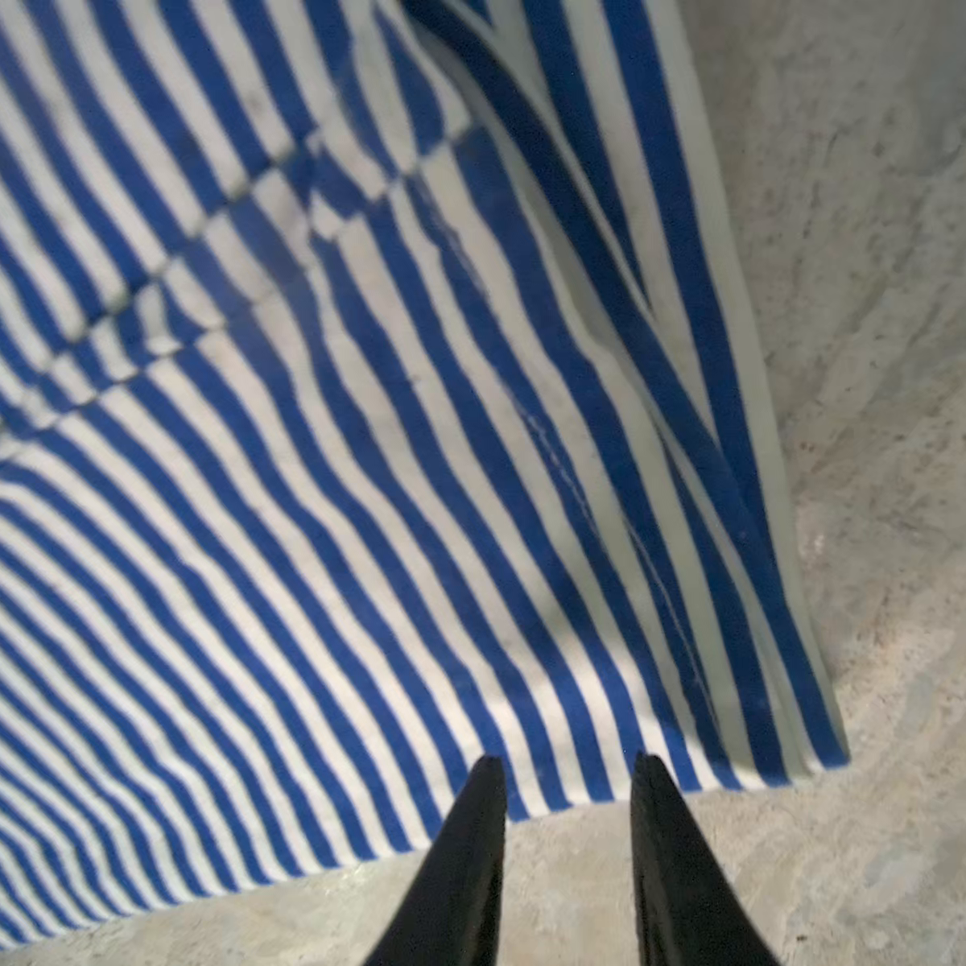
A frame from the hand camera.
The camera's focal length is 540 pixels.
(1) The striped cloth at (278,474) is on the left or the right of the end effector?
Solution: Left.
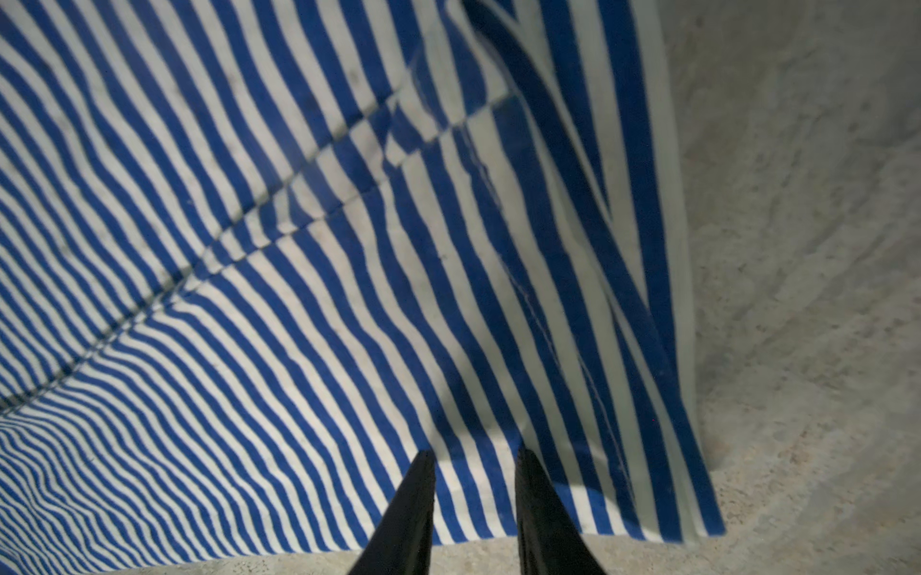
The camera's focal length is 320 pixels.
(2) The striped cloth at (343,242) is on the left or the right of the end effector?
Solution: Left.
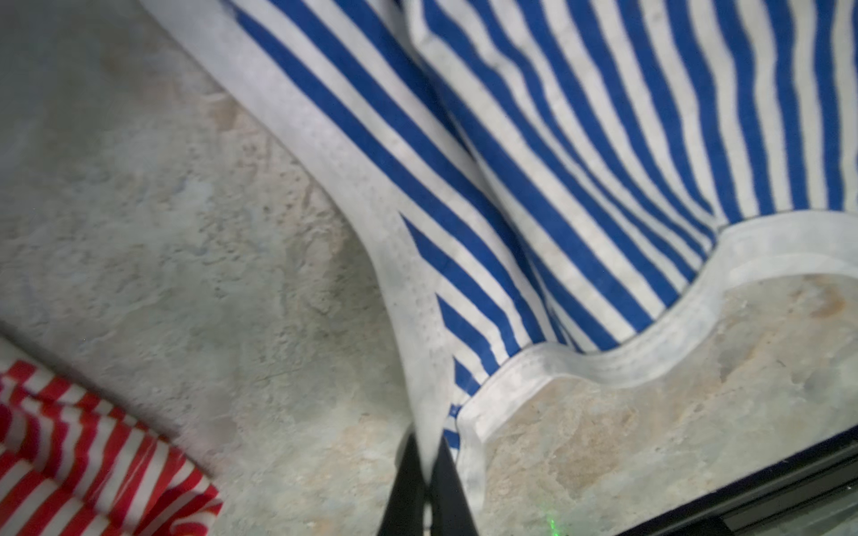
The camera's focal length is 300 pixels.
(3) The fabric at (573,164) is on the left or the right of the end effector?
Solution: Right.
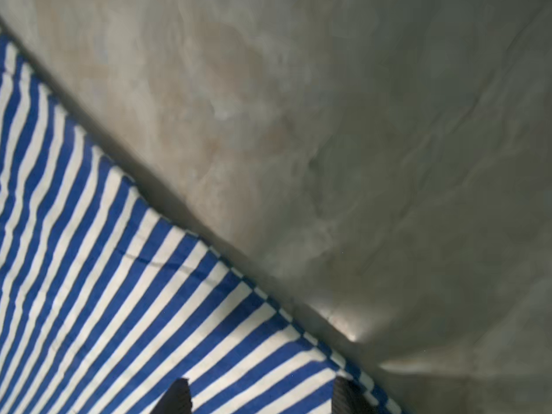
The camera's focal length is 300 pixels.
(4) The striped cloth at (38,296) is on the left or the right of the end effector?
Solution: Left.
